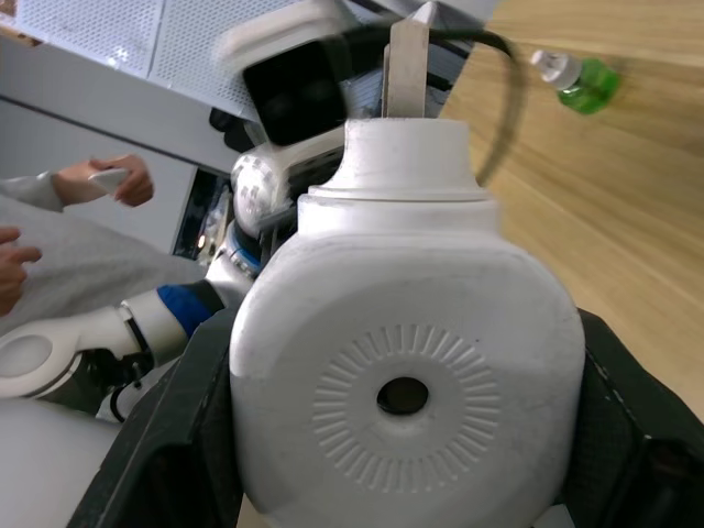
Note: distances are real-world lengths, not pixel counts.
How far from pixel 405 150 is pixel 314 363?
0.036 metres

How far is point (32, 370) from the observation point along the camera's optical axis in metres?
0.284

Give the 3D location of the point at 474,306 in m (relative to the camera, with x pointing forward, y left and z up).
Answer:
(0.066, -0.018, -0.006)

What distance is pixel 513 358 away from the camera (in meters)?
0.067

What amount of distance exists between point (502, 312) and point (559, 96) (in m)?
0.410

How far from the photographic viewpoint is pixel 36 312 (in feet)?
1.637

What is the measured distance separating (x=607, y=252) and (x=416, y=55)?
33.3cm

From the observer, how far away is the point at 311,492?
0.072 metres

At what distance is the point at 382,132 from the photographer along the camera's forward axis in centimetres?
6.8

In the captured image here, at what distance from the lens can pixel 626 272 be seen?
327 millimetres

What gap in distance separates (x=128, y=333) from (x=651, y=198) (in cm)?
40.8

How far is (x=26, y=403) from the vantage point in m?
0.269

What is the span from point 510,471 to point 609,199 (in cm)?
35.3

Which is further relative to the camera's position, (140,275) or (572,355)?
(140,275)

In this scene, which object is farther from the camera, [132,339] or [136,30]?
[136,30]

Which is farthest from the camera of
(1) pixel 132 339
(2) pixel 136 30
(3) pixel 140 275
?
(2) pixel 136 30

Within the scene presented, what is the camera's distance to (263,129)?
181 millimetres

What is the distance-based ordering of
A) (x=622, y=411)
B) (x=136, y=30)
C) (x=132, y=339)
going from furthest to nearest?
(x=136, y=30) > (x=132, y=339) > (x=622, y=411)

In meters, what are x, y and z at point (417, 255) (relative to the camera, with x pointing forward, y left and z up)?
(0.065, -0.010, 0.001)

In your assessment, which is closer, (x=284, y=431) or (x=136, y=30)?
(x=284, y=431)

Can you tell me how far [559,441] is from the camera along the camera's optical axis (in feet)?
0.230

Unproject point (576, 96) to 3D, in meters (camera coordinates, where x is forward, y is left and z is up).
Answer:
(0.388, -0.203, 0.154)

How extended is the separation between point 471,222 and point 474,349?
2.0 centimetres
